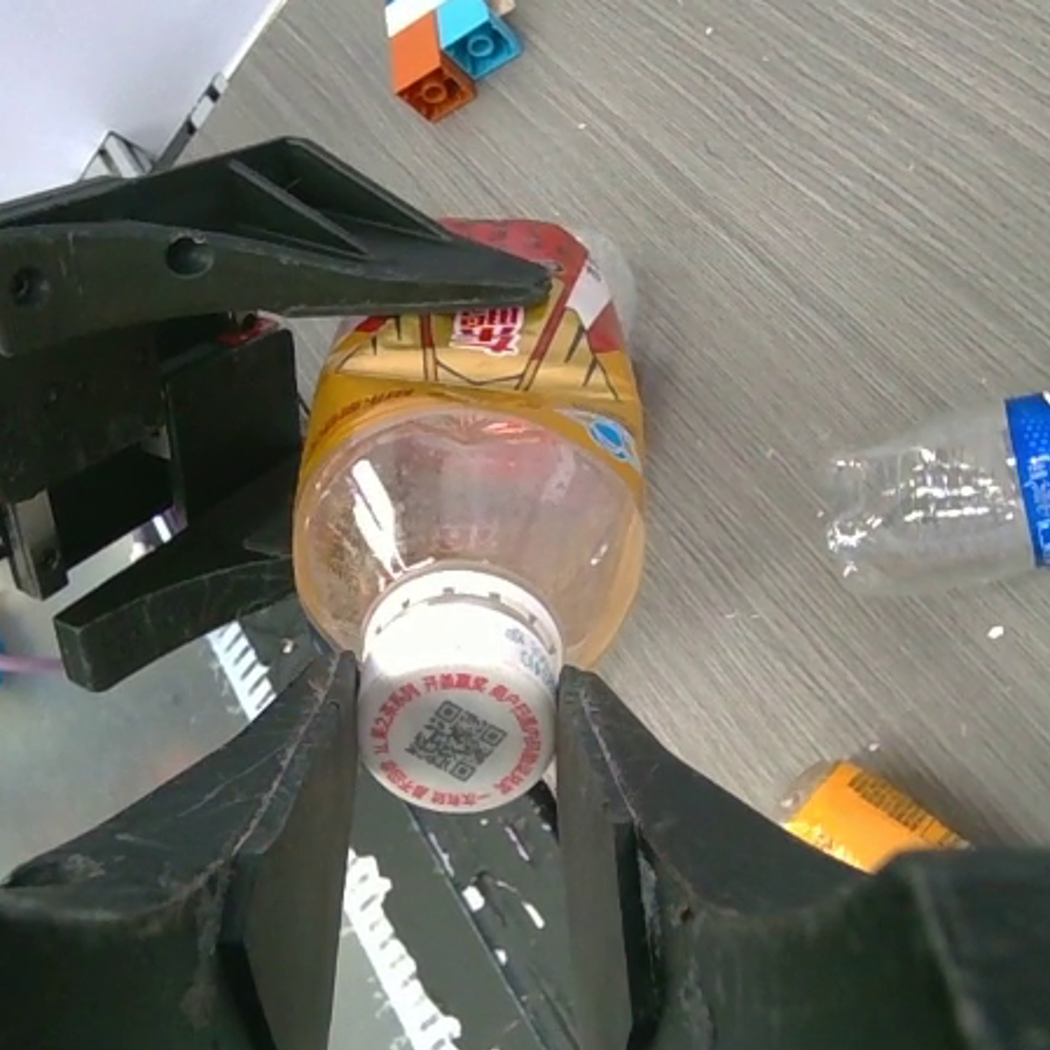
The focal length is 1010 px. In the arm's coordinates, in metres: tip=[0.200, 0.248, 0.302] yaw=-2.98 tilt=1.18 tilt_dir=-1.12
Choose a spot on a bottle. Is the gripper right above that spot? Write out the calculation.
Bottle: pixel (466, 527)
Going straight down, the gripper lands at: (903, 736)
Offset right in the image ≈ -0.005 m
Offset up in the image ≈ 0.026 m
Image right, in the arm's axes = (cos(yaw), sin(yaw)) = (cos(-2.98), sin(-2.98)) = (-0.987, -0.161)
Image up, in the arm's axes = (-sin(yaw), cos(yaw)) = (0.161, -0.987)
Move = offset right × image right + offset up × image up = -0.005 × (-0.987, -0.161) + 0.026 × (0.161, -0.987) = (0.009, -0.025) m
New position = tip + move = (0.200, 0.248) + (0.009, -0.025) = (0.209, 0.223) m
Length of the move = √(0.009² + (-0.025)²) = 0.027 m
Lined up (within 0.02 m)? 0.027 ≥ 0.02, so no
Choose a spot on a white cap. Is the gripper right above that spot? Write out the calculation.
White cap: pixel (459, 641)
Going straight down, the gripper lands at: (903, 736)
Offset right in the image ≈ 0.010 m (measured in the arm's xy plane; from this camera angle, the point appears left of the landing spot)
Offset up in the image ≈ 0.003 m
Image right, in the arm's axes = (cos(yaw), sin(yaw)) = (cos(-2.98), sin(-2.98)) = (-0.987, -0.161)
Image up, in the arm's axes = (-sin(yaw), cos(yaw)) = (0.161, -0.987)
Move = offset right × image right + offset up × image up = 0.010 × (-0.987, -0.161) + 0.003 × (0.161, -0.987) = (-0.009, -0.005) m
New position = tip + move = (0.200, 0.248) + (-0.009, -0.005) = (0.191, 0.243) m
Length of the move = √((-0.009)² + (-0.005)²) = 0.010 m
Lined up (within 0.02 m)? 0.010 < 0.02, so yes
